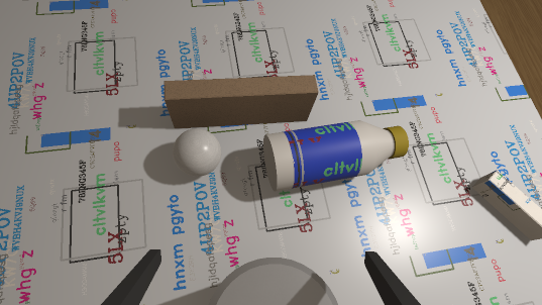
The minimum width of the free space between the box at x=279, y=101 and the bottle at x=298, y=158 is 0.024 m.
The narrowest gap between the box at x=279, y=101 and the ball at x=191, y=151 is 0.016 m.
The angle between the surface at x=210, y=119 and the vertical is 0 degrees.
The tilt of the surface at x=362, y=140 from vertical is 81 degrees.
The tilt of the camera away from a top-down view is 26 degrees.
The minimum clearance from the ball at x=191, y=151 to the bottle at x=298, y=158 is 0.040 m.
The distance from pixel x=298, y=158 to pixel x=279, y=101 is 0.063 m.
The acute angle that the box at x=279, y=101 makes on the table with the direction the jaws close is 7 degrees.
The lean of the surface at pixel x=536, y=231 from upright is 0 degrees.
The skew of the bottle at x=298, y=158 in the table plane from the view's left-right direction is 13 degrees.
